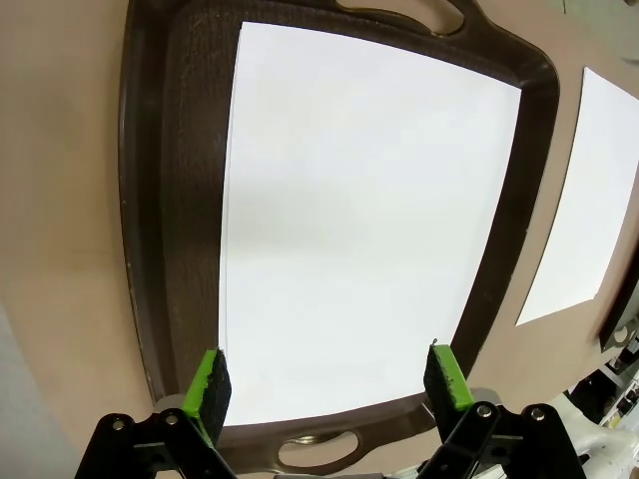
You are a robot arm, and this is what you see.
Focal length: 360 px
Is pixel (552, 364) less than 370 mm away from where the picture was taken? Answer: no
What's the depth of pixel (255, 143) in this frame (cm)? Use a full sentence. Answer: Measured from the camera, pixel (255, 143) is 19.2 cm away.
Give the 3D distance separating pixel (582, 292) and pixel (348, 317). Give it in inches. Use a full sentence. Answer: The Euclidean distance from pixel (582, 292) to pixel (348, 317) measures 15.3 in.
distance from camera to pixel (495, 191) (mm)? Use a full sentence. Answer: Relative to the camera, pixel (495, 191) sits at a depth of 266 mm.
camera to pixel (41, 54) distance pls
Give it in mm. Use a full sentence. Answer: Pixel (41, 54) sits 133 mm from the camera.
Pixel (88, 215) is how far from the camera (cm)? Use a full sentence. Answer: The estimated depth of pixel (88, 215) from the camera is 17.8 cm.
